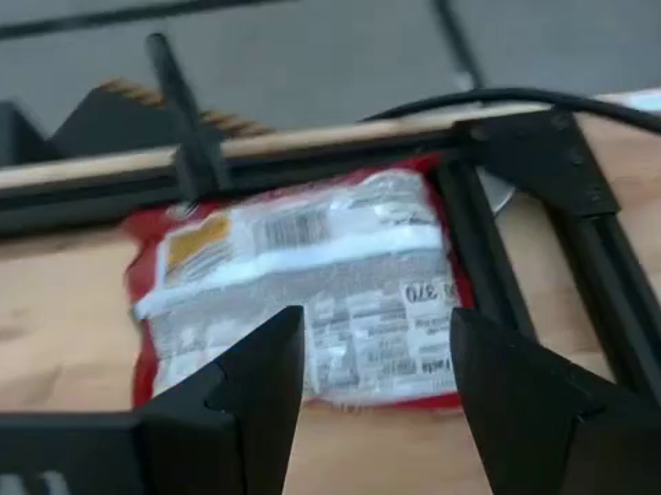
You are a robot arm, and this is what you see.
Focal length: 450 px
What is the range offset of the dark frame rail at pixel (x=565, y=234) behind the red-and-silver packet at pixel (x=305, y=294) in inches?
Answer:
1.6 inches
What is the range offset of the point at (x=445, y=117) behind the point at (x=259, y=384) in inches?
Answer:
6.0 inches
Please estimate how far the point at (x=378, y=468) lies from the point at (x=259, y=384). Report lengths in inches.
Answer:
4.9 inches
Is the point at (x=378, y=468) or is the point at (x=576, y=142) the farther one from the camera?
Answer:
The point at (x=576, y=142)
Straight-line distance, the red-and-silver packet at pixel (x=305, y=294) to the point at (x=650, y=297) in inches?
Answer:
5.5 inches
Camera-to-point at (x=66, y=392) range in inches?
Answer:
7.3 inches
